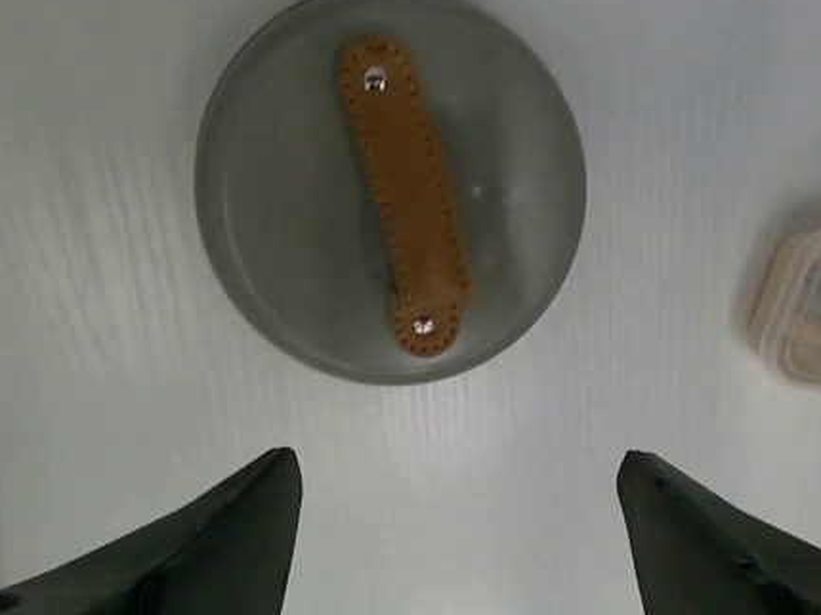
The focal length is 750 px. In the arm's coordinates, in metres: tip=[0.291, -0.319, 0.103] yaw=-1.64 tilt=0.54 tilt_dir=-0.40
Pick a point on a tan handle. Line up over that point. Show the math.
Tan handle: at (380, 83)
Going straight down, the gripper lands at: (421, 360)
Error right in the picture: about -0.009 m
Error up in the picture: about 0.074 m
Picture right, in the arm's axes = (cos(yaw), sin(yaw)) = (cos(-1.64), sin(-1.64)) = (-0.069, -0.998)
Picture up, in the arm's axes = (-sin(yaw), cos(yaw)) = (0.998, -0.069)
Move = error right * picture right + error up * picture up = -0.009 * (-0.069, -0.998) + 0.074 * (0.998, -0.069) = (0.074, 0.004) m
Target = tip + move = (0.291, -0.319) + (0.074, 0.004) = (0.365, -0.315) m
Distance to move = sqrt(0.074^2 + 0.004^2) = 0.074 m
Lined up before moving (within 0.02 m)? 0.074 >= 0.02, so no
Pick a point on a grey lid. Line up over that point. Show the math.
Grey lid: at (291, 228)
Going straight down, the gripper lands at: (421, 360)
Error right in the picture: about -0.033 m
Error up in the picture: about 0.039 m
Picture right, in the arm's axes = (cos(yaw), sin(yaw)) = (cos(-1.64), sin(-1.64)) = (-0.069, -0.998)
Picture up, in the arm's axes = (-sin(yaw), cos(yaw)) = (0.998, -0.069)
Move = error right * picture right + error up * picture up = -0.033 * (-0.069, -0.998) + 0.039 * (0.998, -0.069) = (0.041, 0.030) m
Target = tip + move = (0.291, -0.319) + (0.041, 0.030) = (0.332, -0.289) m
Distance to move = sqrt(0.041^2 + 0.030^2) = 0.051 m
Lined up before moving (within 0.02 m)? 0.051 >= 0.02, so no
